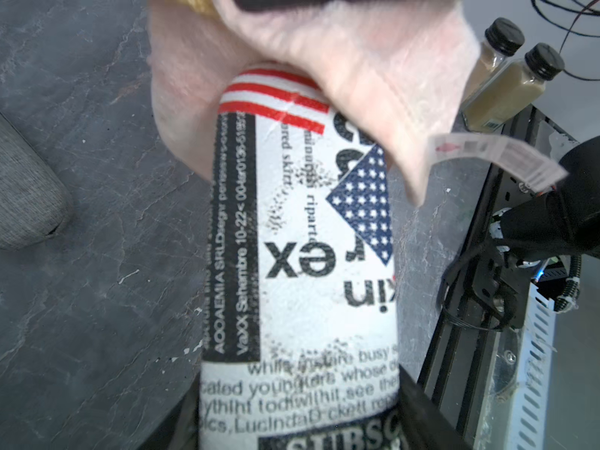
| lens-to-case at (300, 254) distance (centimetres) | 7.4 |
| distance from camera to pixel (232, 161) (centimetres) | 7.6 |
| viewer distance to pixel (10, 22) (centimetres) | 25.0 |
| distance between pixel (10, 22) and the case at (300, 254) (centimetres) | 37.8 |
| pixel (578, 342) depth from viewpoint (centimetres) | 28.7 |
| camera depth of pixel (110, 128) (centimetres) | 23.7 |
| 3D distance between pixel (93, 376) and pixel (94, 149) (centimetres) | 17.2 |
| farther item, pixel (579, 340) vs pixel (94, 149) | pixel (579, 340) |
